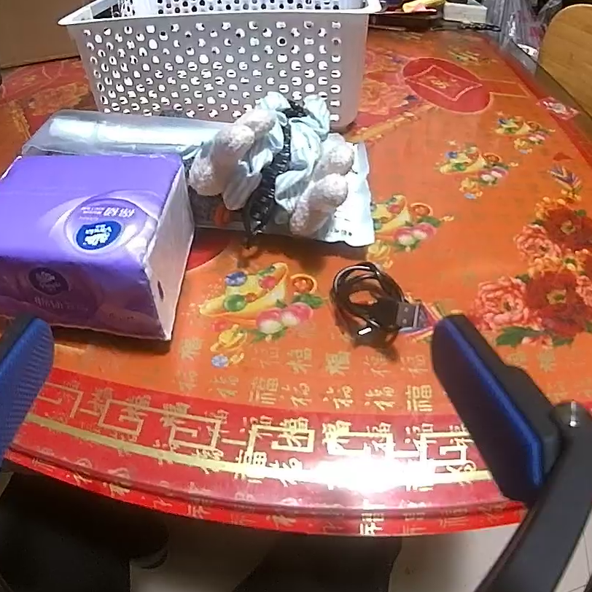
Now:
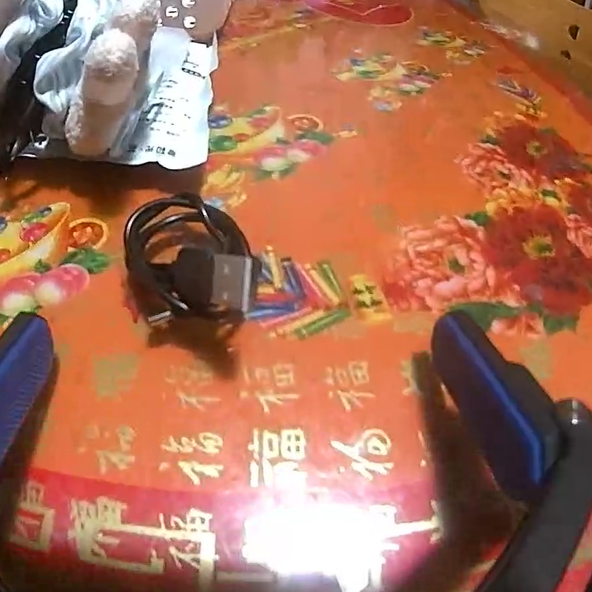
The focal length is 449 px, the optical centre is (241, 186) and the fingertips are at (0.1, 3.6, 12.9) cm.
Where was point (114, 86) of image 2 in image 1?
[333, 205]
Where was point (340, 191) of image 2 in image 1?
[445, 259]
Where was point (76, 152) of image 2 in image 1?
[295, 234]
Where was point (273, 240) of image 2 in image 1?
[410, 289]
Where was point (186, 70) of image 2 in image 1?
[354, 177]
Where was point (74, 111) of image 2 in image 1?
[299, 211]
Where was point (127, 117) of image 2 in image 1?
[330, 215]
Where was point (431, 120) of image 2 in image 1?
[501, 207]
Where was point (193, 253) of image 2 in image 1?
[386, 301]
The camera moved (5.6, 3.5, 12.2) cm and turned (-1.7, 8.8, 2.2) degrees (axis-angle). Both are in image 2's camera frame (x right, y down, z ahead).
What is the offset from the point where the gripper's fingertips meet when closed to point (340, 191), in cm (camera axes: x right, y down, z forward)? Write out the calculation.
Match in image 1: (445, 259)
Lens distortion: too large to triangulate
Depth ~ 17.8 cm
Right of the camera = (x - centre x) * depth / focal length = (340 - 241) * 17.8 / 449 = 3.9 cm
Down from the camera = (y - centre y) * depth / focal length = (191 - 186) * 17.8 / 449 = 0.2 cm
From the fingertips = (right, down, depth) - fingertips = (3.9, 0.2, 17.8) - (0.1, 3.6, 12.9) = (3.8, -3.4, 4.9) cm
Between the fingers? no
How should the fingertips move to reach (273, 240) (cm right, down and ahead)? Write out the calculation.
Match in image 1: (410, 289)
Lens distortion: too large to triangulate
Depth ~ 15.7 cm
Right of the camera = (x - centre x) * depth / focal length = (273 - 241) * 15.7 / 449 = 1.1 cm
Down from the camera = (y - centre y) * depth / focal length = (240 - 186) * 15.7 / 449 = 1.9 cm
From the fingertips = (right, down, depth) - fingertips = (1.1, 1.9, 15.7) - (0.1, 3.6, 12.9) = (1.0, -1.7, 2.8) cm
Between the fingers? no
